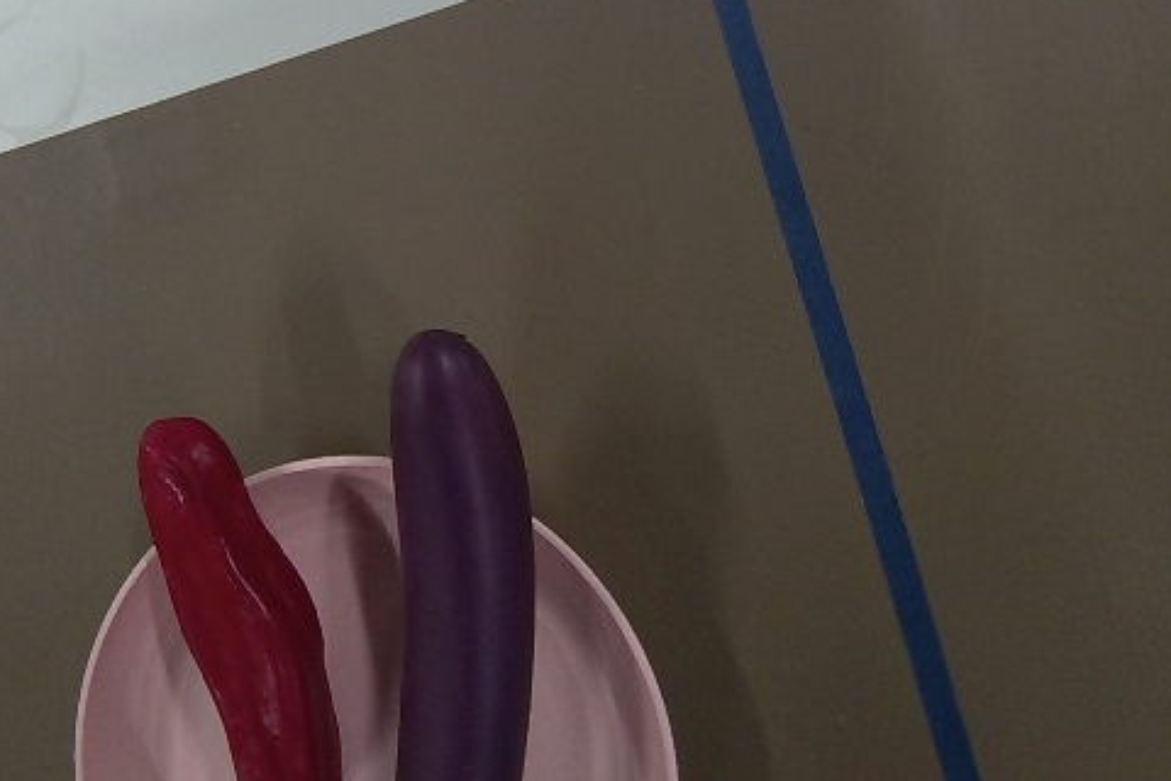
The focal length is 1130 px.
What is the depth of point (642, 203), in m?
0.38
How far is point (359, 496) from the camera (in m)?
0.39
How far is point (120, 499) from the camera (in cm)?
42.2
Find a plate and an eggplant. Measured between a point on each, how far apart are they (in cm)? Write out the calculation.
Plate: at (152, 757), depth ≈ 39.9 cm
Eggplant: at (459, 477), depth ≈ 31.9 cm
Gap across the image ≈ 15.5 cm
Depth gap = 39.9 - 31.9 = 8.0 cm
Straight-line distance = √(gap across the image² + depth gap²) = √(15.5² + 8.0²) = 17.4 cm
